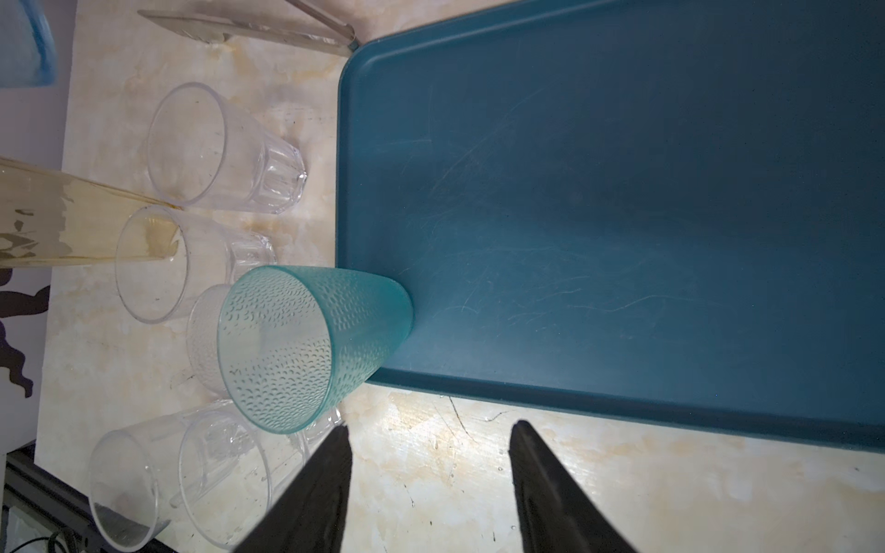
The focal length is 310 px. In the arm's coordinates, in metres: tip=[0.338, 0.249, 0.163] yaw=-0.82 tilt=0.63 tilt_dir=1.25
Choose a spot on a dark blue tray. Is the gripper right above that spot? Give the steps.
Dark blue tray: at (610, 171)
Going straight down, the gripper lands at: (498, 355)
Error right in the image ~ 0.078 m
Error up in the image ~ 0.122 m
Image right, in the arm's axes = (cos(yaw), sin(yaw)) = (cos(-0.82), sin(-0.82)) = (0.682, -0.731)
Image up, in the arm's axes = (-sin(yaw), cos(yaw)) = (0.731, 0.682)
Move = error right * image right + error up * image up = 0.078 * (0.682, -0.731) + 0.122 * (0.731, 0.682) = (0.142, 0.026) m
New position = tip + move = (0.338, 0.249) + (0.142, 0.026) = (0.480, 0.275) m
Distance to move = sqrt(0.142**2 + 0.026**2) = 0.144 m
Lined up (within 0.02 m)? 0.144 >= 0.02, so no
